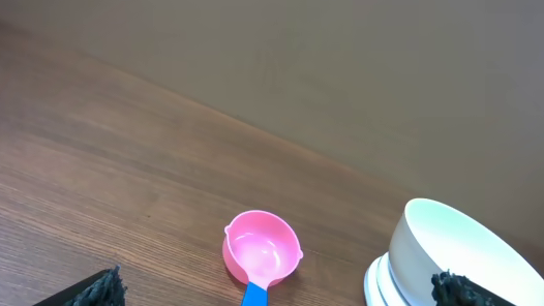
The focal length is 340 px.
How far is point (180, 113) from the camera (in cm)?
54.5
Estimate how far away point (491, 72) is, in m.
0.548
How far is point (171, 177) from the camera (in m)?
0.399
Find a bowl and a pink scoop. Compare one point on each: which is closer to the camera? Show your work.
Bowl: pixel (442, 242), depth: about 40.5 cm
Pink scoop: pixel (262, 252), depth: about 34.0 cm
Compare the depths: 34.0 < 40.5
Answer: pink scoop
